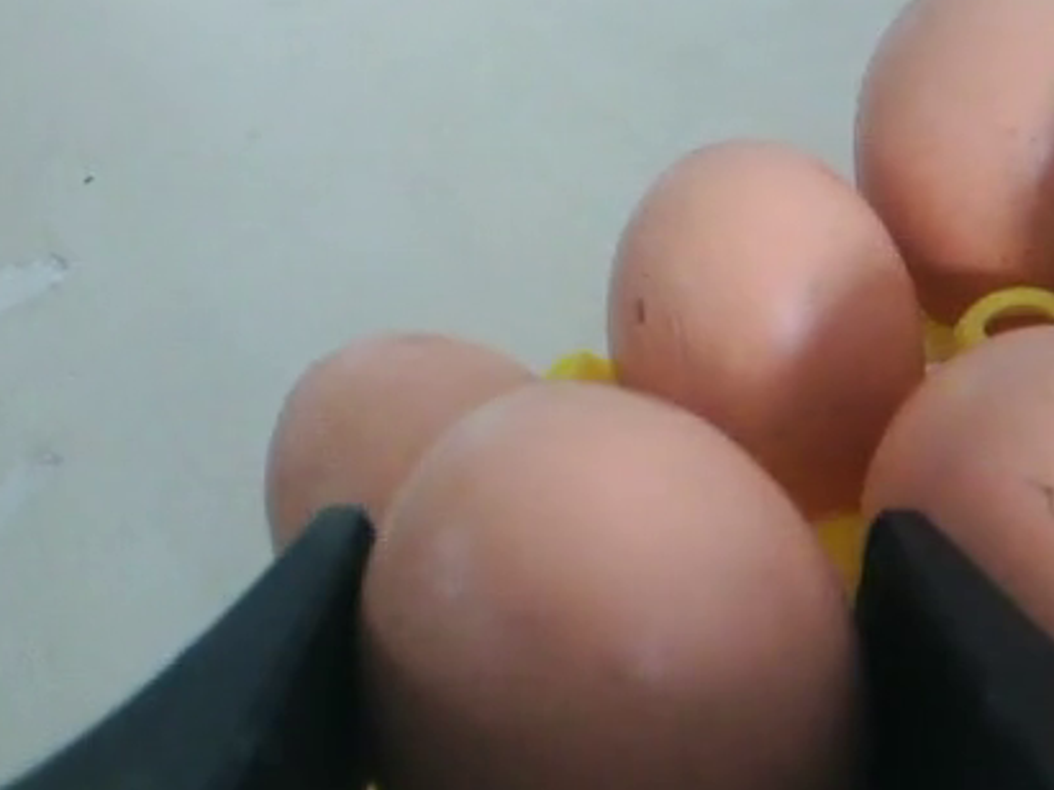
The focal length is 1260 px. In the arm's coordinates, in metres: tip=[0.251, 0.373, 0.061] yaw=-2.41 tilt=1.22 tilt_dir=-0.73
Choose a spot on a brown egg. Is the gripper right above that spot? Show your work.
Brown egg: pixel (611, 663)
Going straight down, the gripper lands at: (623, 601)
Error right in the picture ≈ 0.005 m
Error up in the picture ≈ -0.021 m
Picture right, in the arm's axes = (cos(yaw), sin(yaw)) = (cos(-2.41), sin(-2.41)) = (-0.744, -0.668)
Picture up, in the arm's axes = (-sin(yaw), cos(yaw)) = (0.668, -0.744)
Move = error right * picture right + error up * picture up = 0.005 * (-0.744, -0.668) + (-0.021) * (0.668, -0.744) = (-0.018, 0.012) m
New position = tip + move = (0.251, 0.373) + (-0.018, 0.012) = (0.233, 0.385) m
Distance to move = sqrt((-0.018)^2 + 0.012^2) = 0.022 m
Lined up (within 0.02 m)? 0.022 >= 0.02, so no
